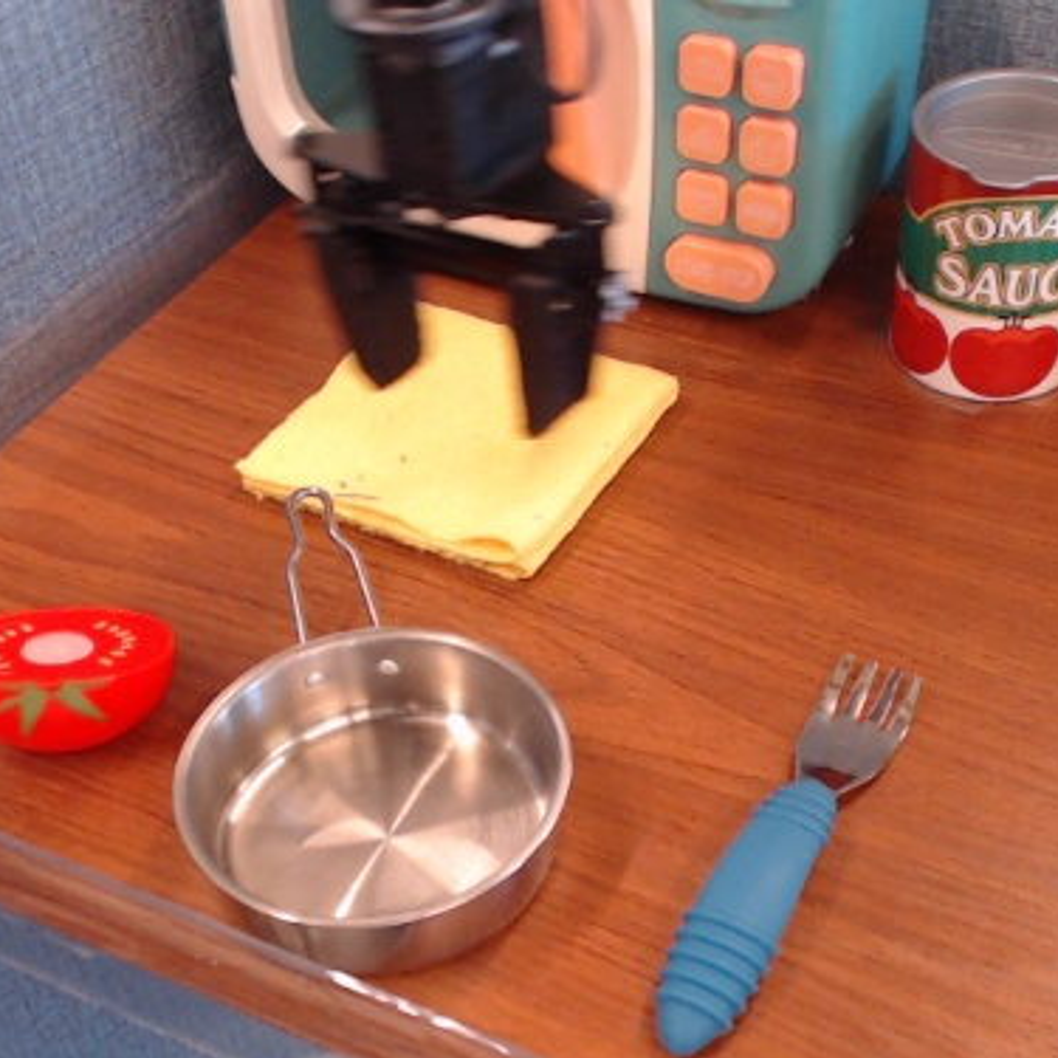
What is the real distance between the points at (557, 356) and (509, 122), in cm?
6.0
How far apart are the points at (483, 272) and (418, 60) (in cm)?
5.8
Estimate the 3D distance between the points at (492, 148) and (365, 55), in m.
0.038
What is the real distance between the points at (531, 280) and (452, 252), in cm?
3.3
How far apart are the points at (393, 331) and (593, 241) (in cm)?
8.6
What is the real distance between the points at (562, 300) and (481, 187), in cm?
3.5
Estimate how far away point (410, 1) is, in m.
0.402
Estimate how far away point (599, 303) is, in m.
0.434
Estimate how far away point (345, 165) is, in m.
0.450
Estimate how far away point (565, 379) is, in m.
0.466
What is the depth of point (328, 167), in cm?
45.3
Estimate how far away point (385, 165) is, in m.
0.436
